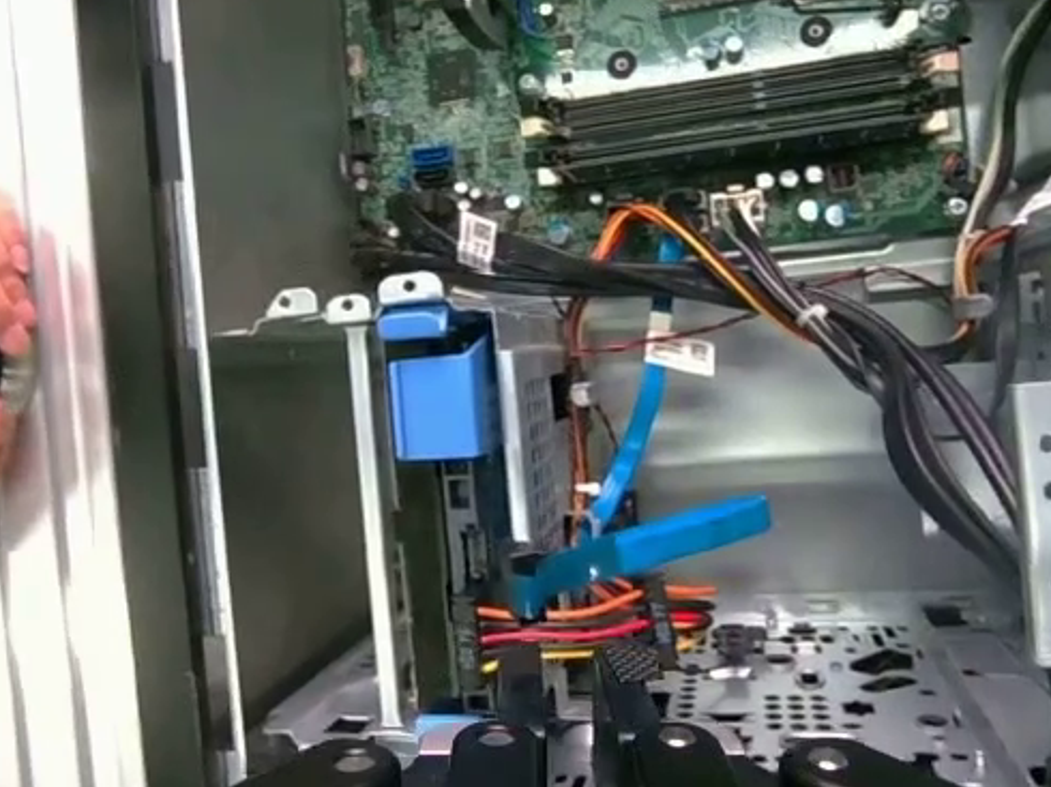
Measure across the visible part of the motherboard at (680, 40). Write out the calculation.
True size ≈ 24.7 cm
Edges: (346, 40), (957, 40)
Apparent size = 957 - 346 = 611 px
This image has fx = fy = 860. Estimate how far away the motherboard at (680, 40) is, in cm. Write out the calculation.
Depth = focal length * true size / apparent size = 860 * 24.7 / 611 = 34.8 cm
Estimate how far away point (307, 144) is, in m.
0.329
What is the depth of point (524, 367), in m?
0.240
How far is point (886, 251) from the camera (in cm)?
32.7
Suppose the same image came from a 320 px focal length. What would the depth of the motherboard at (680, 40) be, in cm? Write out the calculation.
Depth = focal length * true size / apparent size = 320 * 24.7 / 611 = 12.9 cm
